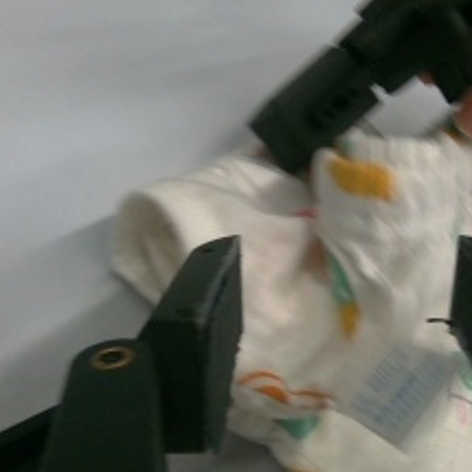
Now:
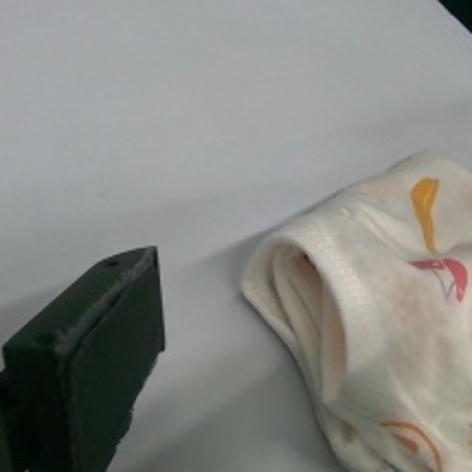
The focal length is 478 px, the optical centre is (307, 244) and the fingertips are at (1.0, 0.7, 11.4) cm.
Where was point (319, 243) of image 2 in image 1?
[175, 192]
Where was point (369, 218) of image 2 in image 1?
[244, 175]
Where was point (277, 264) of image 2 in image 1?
[147, 234]
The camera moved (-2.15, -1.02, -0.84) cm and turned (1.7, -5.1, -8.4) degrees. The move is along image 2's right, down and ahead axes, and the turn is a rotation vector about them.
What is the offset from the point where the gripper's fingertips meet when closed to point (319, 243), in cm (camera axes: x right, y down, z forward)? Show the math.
In image 1: (175, 192)
Lens distortion: small
With the camera's turn undone = (175, 192) rotated by (-1.7, 5.1, 8.4) degrees = (228, 192)
Parallax in x = 228 - 319 = -91 px
Pixels from centre = 228 - 307 = -79 px
Depth = (focal length * move right - pixels from centre * move ahead) / parallax = (478 * (-2.15) - (-79) * (-0.84)) / (-91) = (-1027.7 - 66.36) / (-91) = -1094.06 / (-91) = 12.0 cm
Right of the camera = (x - centre x) * depth / focal length = (319 - 307) * 12.0 / 478 = 0.3 cm
Down from the camera = (y - centre y) * depth / focal length = (243 - 244) * 12.0 / 478 = 0.0 cm
Offset = (right, down, depth) - fingertips = (0.3, 0.0, 12.0) - (1.0, 0.7, 11.4) = (-0.7, -0.7, 0.6) cm
Between the fingers? maybe
